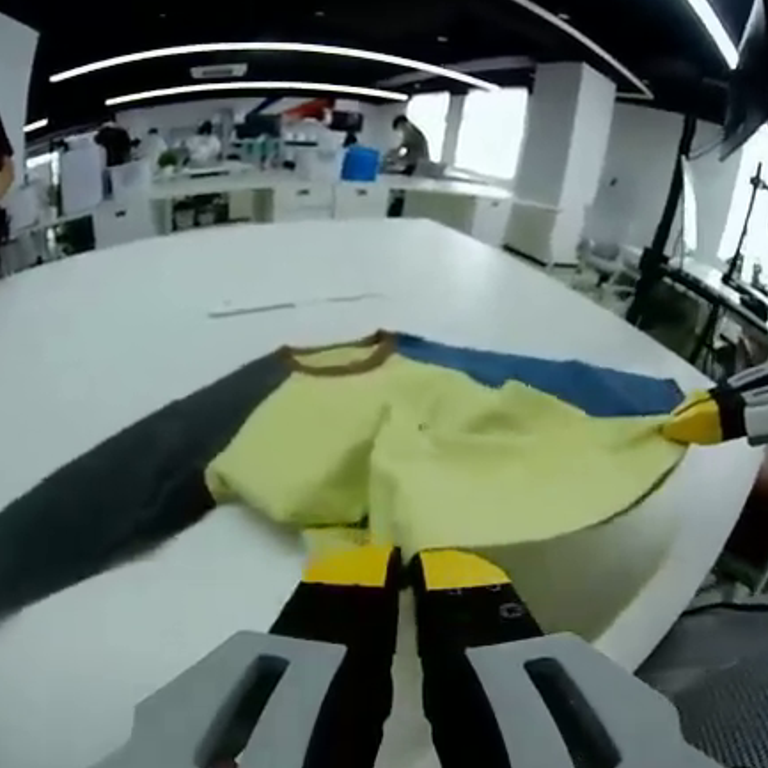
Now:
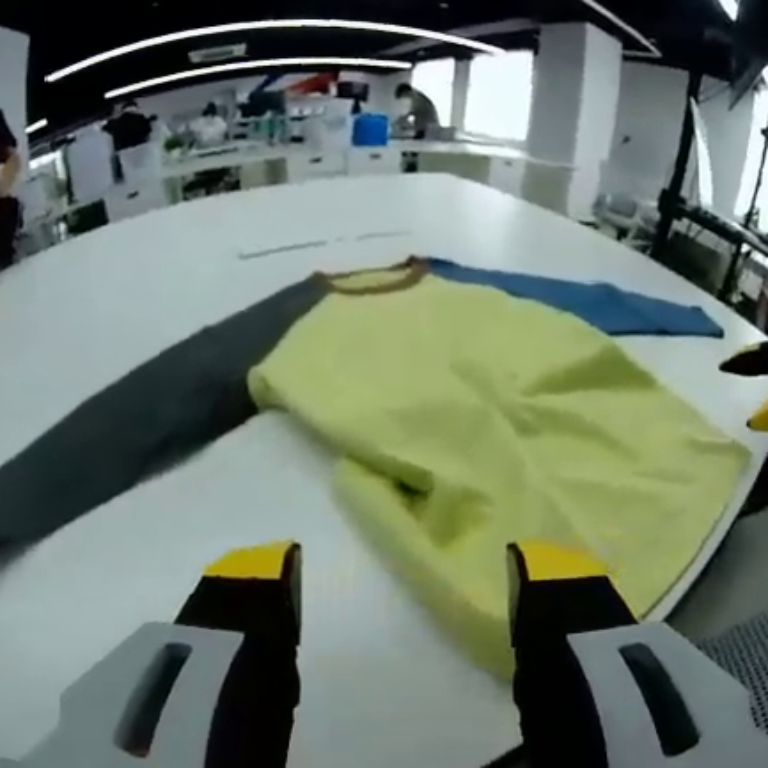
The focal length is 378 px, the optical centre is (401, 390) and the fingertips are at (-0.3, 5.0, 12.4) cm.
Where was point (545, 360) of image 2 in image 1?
[501, 454]
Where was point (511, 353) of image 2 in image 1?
[469, 445]
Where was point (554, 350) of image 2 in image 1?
[511, 441]
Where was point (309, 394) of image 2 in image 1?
[267, 486]
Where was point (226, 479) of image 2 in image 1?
[188, 571]
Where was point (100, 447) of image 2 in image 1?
[72, 523]
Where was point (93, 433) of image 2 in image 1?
[65, 506]
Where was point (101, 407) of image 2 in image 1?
[75, 476]
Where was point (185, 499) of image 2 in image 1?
[151, 586]
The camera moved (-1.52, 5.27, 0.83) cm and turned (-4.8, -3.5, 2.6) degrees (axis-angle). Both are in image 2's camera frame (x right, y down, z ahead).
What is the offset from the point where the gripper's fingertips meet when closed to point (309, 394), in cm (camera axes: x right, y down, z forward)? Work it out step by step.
In image 1: (267, 486)
Lens distortion: too large to triangulate
Depth ≈ 26.6 cm
Right of the camera = (x − centre x) × depth ÷ focal length = (309 − 401) × 26.6 ÷ 378 = -6.5 cm
Down from the camera = (y − centre y) × depth ÷ focal length = (394 − 390) × 26.6 ÷ 378 = 0.3 cm
From the fingertips = (right, down, depth) − fingertips = (-6.5, 0.3, 26.6) − (-0.3, 5.0, 12.4) = (-6.2, -4.7, 14.2) cm
Between the fingers? no
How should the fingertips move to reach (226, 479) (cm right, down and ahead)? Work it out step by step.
In image 1: (188, 571)
Lens distortion: too large to triangulate
Depth ≈ 20.8 cm
Right of the camera ≈ -10.7 cm
Down from the camera ≈ 5.4 cm
From the fingertips = (right, down, depth) − fingertips = (-10.7, 5.4, 20.8) − (-0.3, 5.0, 12.4) = (-10.4, 0.4, 8.4) cm
Between the fingers? no
